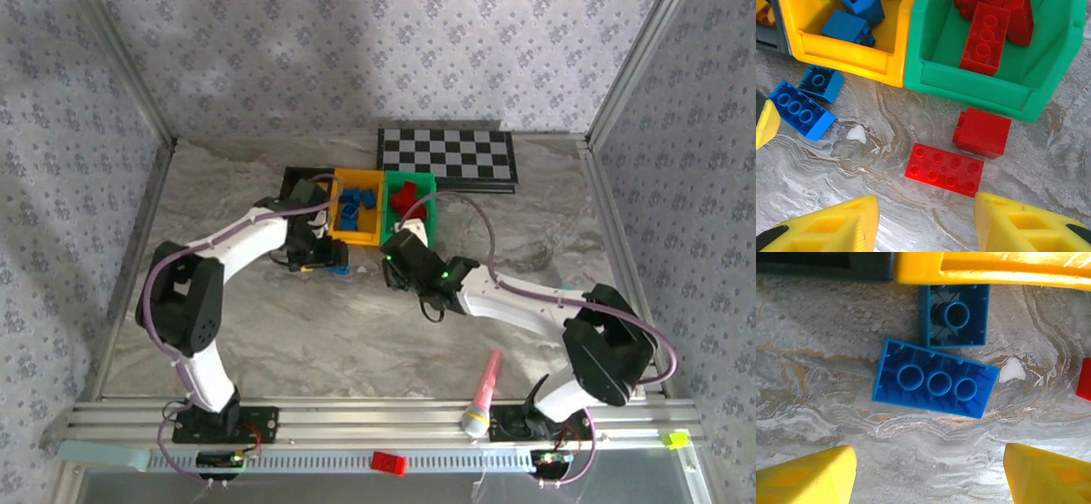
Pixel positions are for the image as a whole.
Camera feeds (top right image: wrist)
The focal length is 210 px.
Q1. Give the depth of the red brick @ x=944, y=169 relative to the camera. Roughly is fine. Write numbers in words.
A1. seventeen centimetres

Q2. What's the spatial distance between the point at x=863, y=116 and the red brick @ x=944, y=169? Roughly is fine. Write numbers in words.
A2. ten centimetres

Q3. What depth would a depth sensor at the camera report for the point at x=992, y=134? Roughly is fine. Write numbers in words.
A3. seventeen centimetres

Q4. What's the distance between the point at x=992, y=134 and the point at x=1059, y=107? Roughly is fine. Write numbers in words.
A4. nine centimetres

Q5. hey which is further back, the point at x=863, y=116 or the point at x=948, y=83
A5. the point at x=863, y=116

